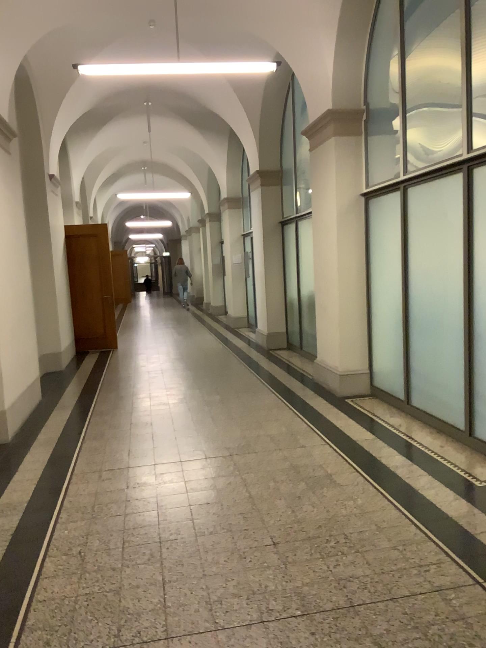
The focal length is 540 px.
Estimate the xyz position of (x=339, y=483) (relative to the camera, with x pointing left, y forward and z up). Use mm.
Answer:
(-638, 3621, -1082)

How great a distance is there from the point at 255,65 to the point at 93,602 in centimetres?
377

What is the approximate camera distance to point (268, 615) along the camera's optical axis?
2.32m

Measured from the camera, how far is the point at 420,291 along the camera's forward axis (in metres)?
4.83

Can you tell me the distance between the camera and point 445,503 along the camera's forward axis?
10.6 feet

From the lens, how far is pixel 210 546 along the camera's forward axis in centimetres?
289

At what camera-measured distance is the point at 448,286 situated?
440 cm

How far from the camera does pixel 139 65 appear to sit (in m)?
3.99

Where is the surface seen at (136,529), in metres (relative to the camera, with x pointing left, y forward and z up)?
(0.62, 3.12, -1.19)

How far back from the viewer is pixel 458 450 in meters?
4.02

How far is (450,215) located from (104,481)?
3310 mm

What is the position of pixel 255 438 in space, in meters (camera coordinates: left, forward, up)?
(-0.10, 4.61, -0.99)

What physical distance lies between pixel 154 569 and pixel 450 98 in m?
3.76

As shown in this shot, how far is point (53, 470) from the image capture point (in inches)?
159

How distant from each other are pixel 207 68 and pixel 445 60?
178 centimetres

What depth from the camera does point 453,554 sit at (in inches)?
106

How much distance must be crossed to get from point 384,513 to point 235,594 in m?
1.11

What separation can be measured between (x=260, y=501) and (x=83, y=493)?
3.95 ft

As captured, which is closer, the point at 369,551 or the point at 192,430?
the point at 369,551
